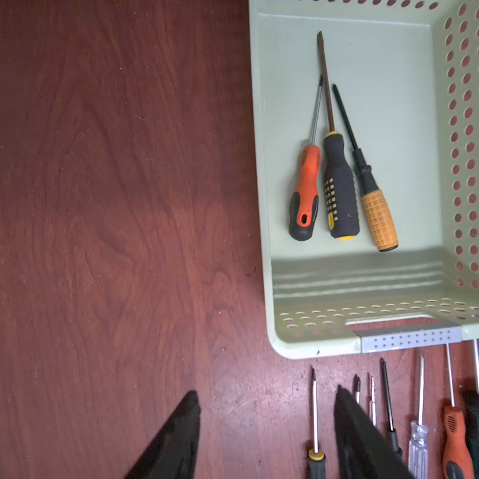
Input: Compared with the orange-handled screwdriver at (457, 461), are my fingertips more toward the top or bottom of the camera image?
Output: Top
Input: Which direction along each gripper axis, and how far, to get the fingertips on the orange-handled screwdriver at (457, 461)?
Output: Right: 7.4 inches, down: 8.5 inches, forward: 3.3 inches
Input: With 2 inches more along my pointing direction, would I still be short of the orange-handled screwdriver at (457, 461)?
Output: Yes
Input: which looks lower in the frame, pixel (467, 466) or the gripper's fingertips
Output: Pixel (467, 466)
